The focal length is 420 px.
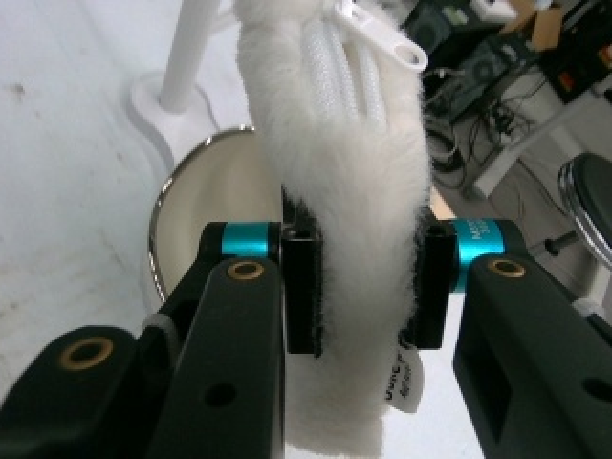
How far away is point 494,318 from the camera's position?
0.209 ft

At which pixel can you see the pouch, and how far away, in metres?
(345, 144), 0.097 metres

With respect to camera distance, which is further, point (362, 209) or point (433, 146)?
point (433, 146)

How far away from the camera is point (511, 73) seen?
1483 mm

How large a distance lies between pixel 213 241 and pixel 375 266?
0.037 m

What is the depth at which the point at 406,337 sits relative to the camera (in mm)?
101

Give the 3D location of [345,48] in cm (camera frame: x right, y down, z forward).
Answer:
(1.0, -4.7, 10.7)

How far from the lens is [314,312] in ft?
0.318

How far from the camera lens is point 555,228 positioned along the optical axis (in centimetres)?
168.5

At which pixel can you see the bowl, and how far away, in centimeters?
(203, 201), 23.2 centimeters

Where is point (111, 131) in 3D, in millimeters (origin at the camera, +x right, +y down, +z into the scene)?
(-134, -68, 290)

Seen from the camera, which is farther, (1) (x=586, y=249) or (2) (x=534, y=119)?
(2) (x=534, y=119)

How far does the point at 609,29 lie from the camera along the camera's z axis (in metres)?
2.084

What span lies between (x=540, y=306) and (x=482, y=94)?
1.694 m

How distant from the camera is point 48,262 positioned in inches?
9.28

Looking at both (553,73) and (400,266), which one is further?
(553,73)

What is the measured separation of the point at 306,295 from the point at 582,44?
277.9 centimetres

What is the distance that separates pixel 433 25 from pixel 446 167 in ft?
1.605

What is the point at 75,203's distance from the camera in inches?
10.11
